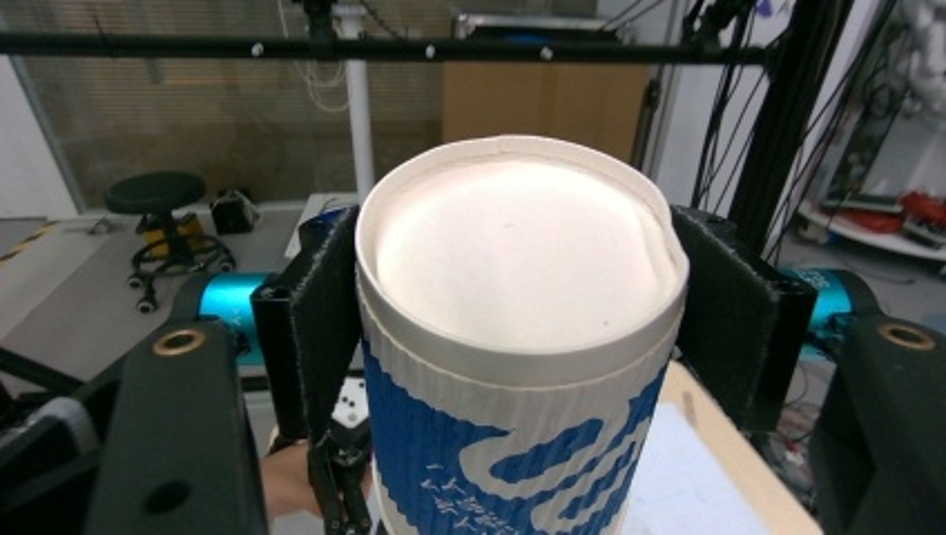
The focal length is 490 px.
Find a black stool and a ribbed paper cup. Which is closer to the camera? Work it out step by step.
Black stool: at (152, 195), depth ≈ 168.2 cm
Ribbed paper cup: at (523, 261), depth ≈ 9.2 cm
Compare the depths: 9.2 < 168.2
Answer: ribbed paper cup
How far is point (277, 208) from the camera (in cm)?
260.0
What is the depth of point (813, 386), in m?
1.65
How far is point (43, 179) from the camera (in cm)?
224.1
